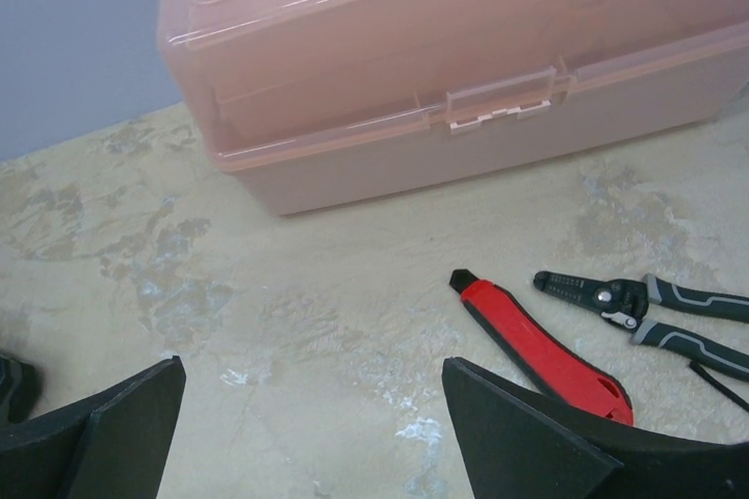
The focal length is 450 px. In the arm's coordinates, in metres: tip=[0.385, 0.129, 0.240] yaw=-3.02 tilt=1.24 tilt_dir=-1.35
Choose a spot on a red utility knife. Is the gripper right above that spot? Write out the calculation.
Red utility knife: at (542, 348)
Spot straight below the gripper: (393, 438)
Error right in the picture ~ 0.113 m
Error up in the picture ~ 0.054 m
Picture right, in the arm's axes = (cos(yaw), sin(yaw)) = (cos(-3.02), sin(-3.02)) = (-0.993, -0.121)
Picture up, in the arm's axes = (-sin(yaw), cos(yaw)) = (0.121, -0.993)
Move = error right * picture right + error up * picture up = 0.113 * (-0.993, -0.121) + 0.054 * (0.121, -0.993) = (-0.106, -0.067) m
New position = tip + move = (0.385, 0.129) + (-0.106, -0.067) = (0.279, 0.062) m
Distance to move = sqrt((-0.106)**2 + (-0.067)**2) = 0.125 m
Lined up (within 0.02 m)? 0.125 >= 0.02, so no
